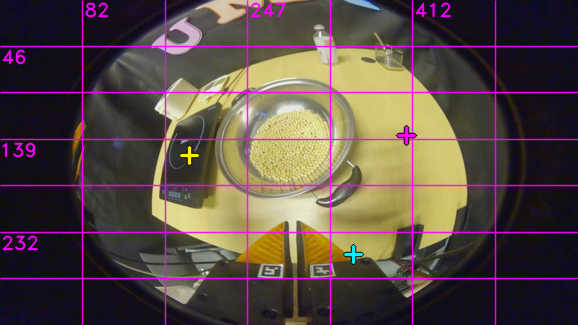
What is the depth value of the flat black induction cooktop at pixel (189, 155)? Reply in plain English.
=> The depth of the flat black induction cooktop at pixel (189, 155) is 35.7 cm.
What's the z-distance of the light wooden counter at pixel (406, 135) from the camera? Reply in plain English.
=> The z-distance from the camera to the light wooden counter at pixel (406, 135) is 23.3 cm.
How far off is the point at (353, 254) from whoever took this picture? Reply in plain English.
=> In this image, the depth of the point at (353, 254) is roughly 20.6 cm.
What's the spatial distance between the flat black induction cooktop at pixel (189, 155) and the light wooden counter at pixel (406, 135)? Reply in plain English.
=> The distance separating the flat black induction cooktop at pixel (189, 155) and the light wooden counter at pixel (406, 135) is roughly 56.7 cm.
